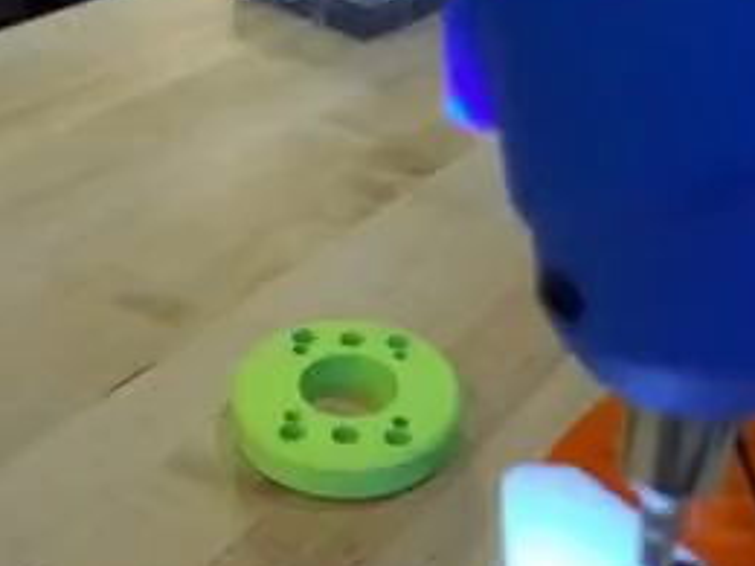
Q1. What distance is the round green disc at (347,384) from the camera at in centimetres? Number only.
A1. 42.8

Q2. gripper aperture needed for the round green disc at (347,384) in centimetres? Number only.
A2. 8.6

